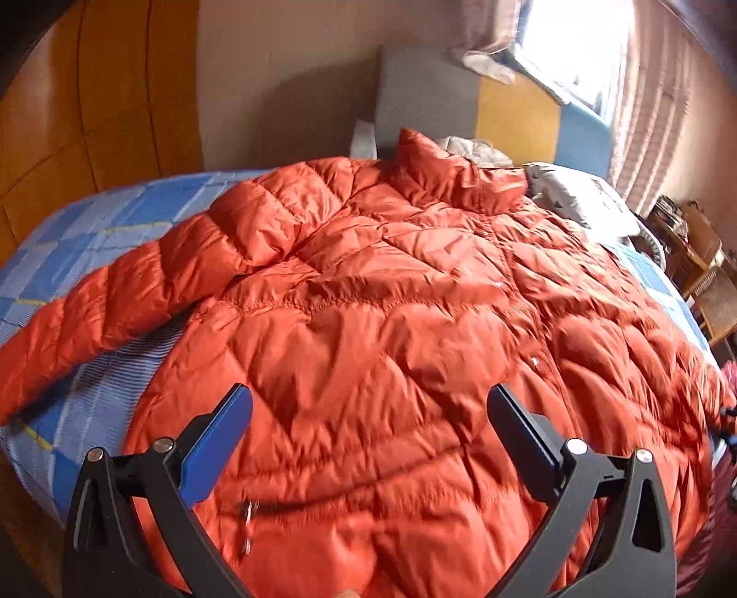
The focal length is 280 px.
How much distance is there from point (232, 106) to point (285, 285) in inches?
58.37

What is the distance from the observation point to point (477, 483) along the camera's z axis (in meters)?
0.123

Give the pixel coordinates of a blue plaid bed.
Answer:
[92, 239]

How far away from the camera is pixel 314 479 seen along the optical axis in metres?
0.126

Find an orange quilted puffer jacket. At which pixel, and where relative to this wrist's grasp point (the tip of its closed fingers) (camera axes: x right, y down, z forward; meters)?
[392,322], offset (0.017, -0.025, 0.060)

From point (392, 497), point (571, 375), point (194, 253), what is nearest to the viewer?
point (392, 497)

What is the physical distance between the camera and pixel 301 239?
0.262 m

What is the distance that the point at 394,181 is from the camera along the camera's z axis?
13.80 inches

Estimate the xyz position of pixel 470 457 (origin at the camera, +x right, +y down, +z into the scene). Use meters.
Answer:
(0.058, 0.083, 0.135)

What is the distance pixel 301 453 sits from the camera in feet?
0.445

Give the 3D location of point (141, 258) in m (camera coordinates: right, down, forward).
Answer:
(-0.227, -0.051, 0.216)

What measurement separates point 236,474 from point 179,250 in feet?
0.642

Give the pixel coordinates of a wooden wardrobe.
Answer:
(92, 106)

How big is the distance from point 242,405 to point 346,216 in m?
0.247

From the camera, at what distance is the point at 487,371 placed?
0.561 ft

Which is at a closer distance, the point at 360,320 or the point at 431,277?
the point at 360,320

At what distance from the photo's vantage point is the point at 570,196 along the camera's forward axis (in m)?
0.663

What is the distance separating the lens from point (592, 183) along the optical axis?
0.698 meters

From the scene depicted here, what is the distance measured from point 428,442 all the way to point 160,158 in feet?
4.837
